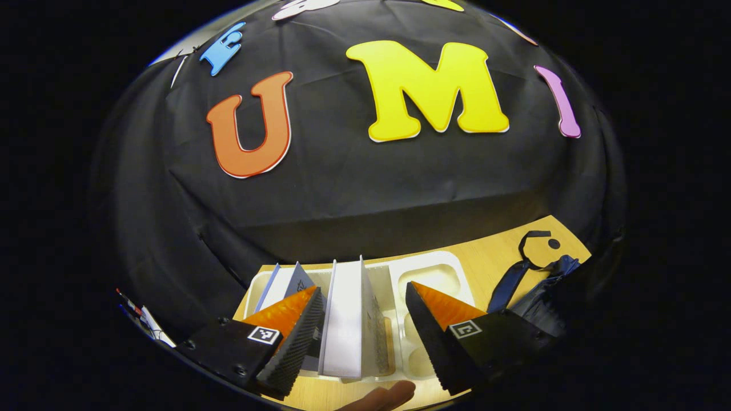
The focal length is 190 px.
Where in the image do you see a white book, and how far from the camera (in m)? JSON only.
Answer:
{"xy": [342, 319], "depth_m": 0.133}

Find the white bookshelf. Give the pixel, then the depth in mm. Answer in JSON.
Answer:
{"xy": [440, 271], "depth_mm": 229}

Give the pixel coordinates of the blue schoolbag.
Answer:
[539,286]

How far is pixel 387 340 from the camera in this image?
26.1cm

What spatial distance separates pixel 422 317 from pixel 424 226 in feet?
1.197

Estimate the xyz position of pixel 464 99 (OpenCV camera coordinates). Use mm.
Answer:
(221, -273, 286)

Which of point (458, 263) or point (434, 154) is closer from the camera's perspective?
point (458, 263)

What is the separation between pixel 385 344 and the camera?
23.9 centimetres

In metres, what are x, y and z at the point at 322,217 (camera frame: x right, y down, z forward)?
(-0.103, 0.026, 0.443)

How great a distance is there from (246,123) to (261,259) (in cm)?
51.9

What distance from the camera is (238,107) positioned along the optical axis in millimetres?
310

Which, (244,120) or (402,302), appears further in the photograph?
(244,120)

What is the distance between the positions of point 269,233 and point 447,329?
0.528 meters

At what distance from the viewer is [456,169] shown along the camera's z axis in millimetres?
372

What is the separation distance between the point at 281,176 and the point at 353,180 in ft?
0.584

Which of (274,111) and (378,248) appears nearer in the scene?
(274,111)

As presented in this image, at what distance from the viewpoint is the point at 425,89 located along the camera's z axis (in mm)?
288

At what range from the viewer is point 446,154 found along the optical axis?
35.9 centimetres

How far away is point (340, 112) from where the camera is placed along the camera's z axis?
32.9 centimetres

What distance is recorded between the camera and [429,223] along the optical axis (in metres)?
0.438
